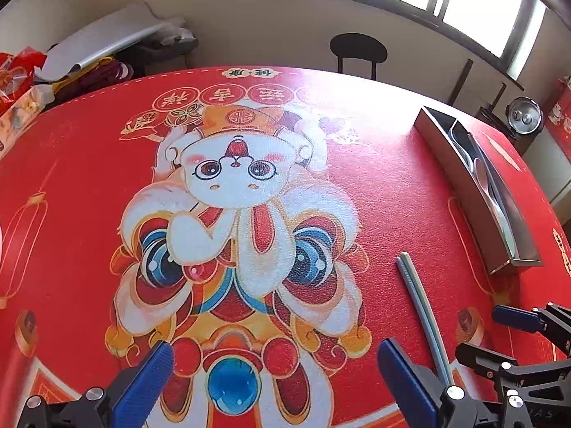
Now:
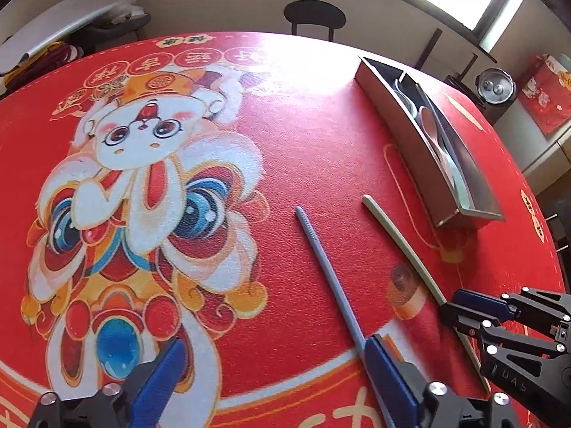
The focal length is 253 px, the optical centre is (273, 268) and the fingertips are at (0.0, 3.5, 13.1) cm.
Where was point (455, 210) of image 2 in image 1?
[507, 261]
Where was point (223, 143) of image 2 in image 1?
[319, 192]
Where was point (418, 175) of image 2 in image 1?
[475, 225]
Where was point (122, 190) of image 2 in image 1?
[226, 229]
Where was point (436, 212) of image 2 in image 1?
[489, 259]
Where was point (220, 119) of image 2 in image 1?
[312, 166]
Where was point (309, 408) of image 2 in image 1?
out of view
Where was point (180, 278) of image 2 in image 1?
[297, 322]
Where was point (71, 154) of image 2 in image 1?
[156, 182]
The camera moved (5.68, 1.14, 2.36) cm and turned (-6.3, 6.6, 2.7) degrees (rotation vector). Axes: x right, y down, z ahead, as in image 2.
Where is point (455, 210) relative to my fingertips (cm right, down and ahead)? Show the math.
Same point in image 1: (507, 261)
Lens distortion: too large to triangulate
Depth by eye ≈ 17.1 cm
Right of the camera ≈ 15.6 cm
Down from the camera ≈ -5.0 cm
Offset = (right, down, depth) − fingertips = (15.6, -5.0, 17.1) − (0.0, 3.5, 13.1) = (15.6, -8.5, 4.0) cm
Would the fingertips close on that exact spot? no
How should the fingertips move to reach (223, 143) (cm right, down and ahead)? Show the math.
Same point in image 1: (319, 192)
Lens distortion: too large to triangulate
Depth by eye ≈ 19.5 cm
Right of the camera ≈ -4.4 cm
Down from the camera ≈ -10.8 cm
Offset = (right, down, depth) − fingertips = (-4.4, -10.8, 19.5) − (0.0, 3.5, 13.1) = (-4.4, -14.3, 6.4) cm
Would the fingertips close on that exact spot? no
